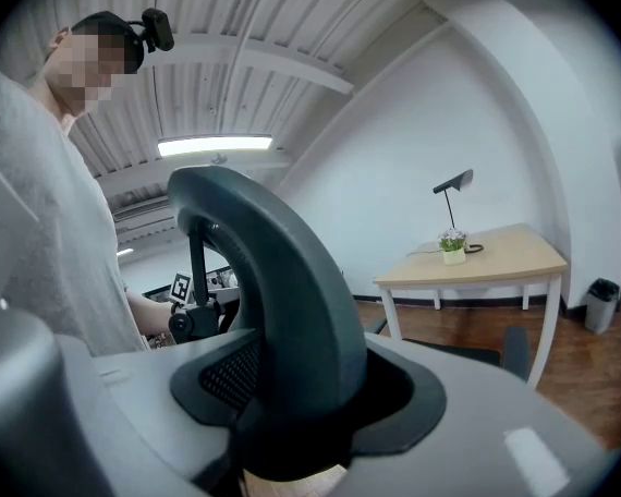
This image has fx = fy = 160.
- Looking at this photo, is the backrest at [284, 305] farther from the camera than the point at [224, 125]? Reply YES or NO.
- NO
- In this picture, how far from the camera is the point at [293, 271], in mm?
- 66 millimetres
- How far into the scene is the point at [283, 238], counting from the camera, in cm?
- 6.5 centimetres
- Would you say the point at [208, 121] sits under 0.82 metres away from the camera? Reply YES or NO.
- NO
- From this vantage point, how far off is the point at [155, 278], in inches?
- 134.4 inches
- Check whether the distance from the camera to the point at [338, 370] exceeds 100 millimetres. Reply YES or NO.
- NO
